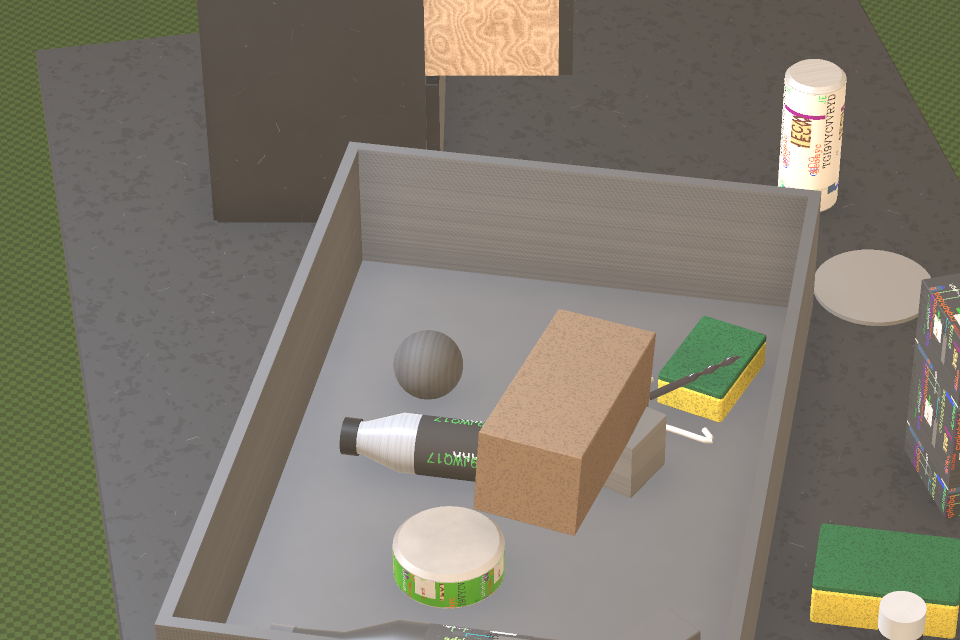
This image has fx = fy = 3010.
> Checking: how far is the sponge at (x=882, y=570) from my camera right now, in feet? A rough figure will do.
The depth is 7 feet.
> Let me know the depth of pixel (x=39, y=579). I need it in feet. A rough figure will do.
It's roughly 12 feet from the lens.
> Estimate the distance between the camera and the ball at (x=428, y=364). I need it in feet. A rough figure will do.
I'd estimate 8 feet.
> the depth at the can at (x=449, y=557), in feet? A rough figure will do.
Depth: 7 feet.
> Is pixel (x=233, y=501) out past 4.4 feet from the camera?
Yes
